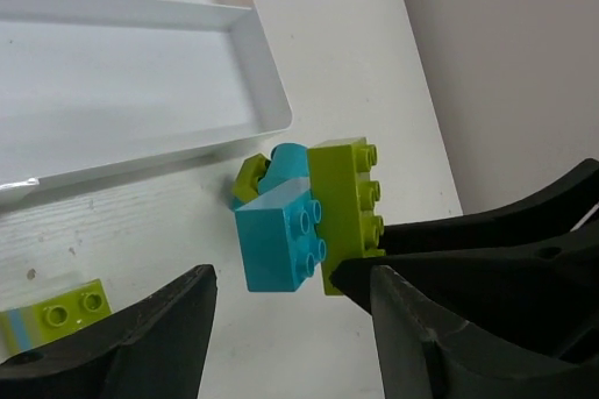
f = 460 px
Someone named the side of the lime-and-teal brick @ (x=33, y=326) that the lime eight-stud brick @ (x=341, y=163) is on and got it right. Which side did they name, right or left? right
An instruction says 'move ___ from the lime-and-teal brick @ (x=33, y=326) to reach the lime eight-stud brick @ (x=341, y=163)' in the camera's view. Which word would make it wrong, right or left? left
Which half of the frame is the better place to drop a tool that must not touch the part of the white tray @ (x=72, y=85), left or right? right
